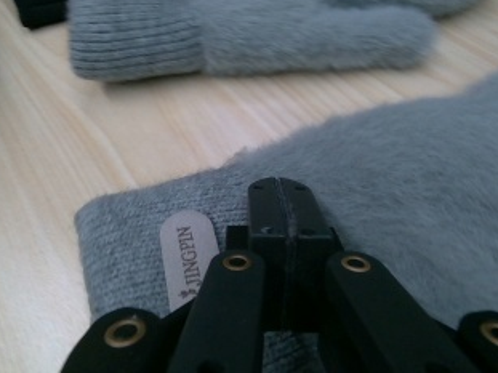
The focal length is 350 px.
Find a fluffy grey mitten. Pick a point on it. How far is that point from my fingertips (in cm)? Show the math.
Where the fingertips would meet: at (268, 201), depth ≈ 11.2 cm
Fluffy grey mitten: at (146, 32), depth ≈ 15.8 cm
Forward = object depth − fingertip depth = 15.8 − 11.2 = 4.6 cm
Right of the fingertips ≈ -5.2 cm
Down from the fingertips ≈ -7.4 cm
Distance = √(forward² + right² + down²) = √(4.6² + (-5.2)² + (-7.4)²) = 10.1 cm
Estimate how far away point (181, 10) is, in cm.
16.0
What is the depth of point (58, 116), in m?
0.18
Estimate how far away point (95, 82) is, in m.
0.19
